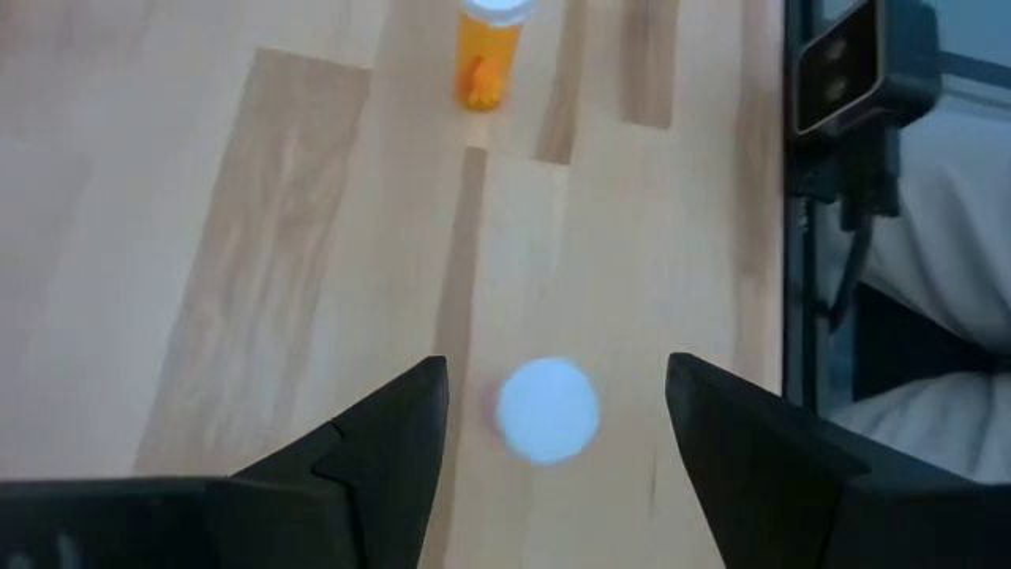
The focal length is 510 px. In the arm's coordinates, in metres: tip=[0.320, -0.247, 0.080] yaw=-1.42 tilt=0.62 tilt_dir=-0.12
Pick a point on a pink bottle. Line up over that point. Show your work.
Pink bottle: pixel (547, 413)
Where the gripper would land: (533, 385)
Error right in the image ≈ 0.004 m
Error up in the image ≈ -0.007 m
Image right, in the arm's axes = (cos(yaw), sin(yaw)) = (cos(-1.42), sin(-1.42)) = (0.150, -0.989)
Image up, in the arm's axes = (-sin(yaw), cos(yaw)) = (0.989, 0.150)
Move = error right * image right + error up * image up = 0.004 * (0.150, -0.989) + (-0.007) * (0.989, 0.150) = (-0.006, -0.005) m
Target = tip + move = (0.320, -0.247) + (-0.006, -0.005) = (0.314, -0.252) m
Distance to move = sqrt((-0.006)^2 + (-0.005)^2) = 0.008 m
Lined up before the move (within 0.02 m)? 0.008 < 0.02, so yes
